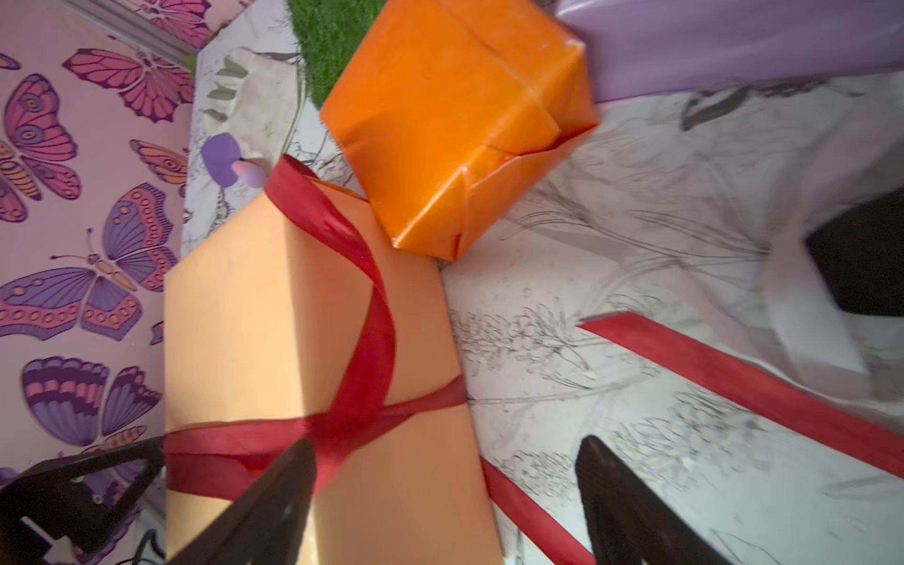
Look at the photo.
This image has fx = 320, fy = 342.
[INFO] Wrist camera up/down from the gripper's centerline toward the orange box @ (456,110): up
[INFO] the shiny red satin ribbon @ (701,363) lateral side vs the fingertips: right
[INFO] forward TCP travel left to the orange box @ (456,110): 13.0 cm
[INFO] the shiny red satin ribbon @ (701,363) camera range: 16.9 cm
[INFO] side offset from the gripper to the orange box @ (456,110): right: 0.5 cm
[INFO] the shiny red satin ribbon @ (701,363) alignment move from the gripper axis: right: 13.7 cm and down: 2.7 cm
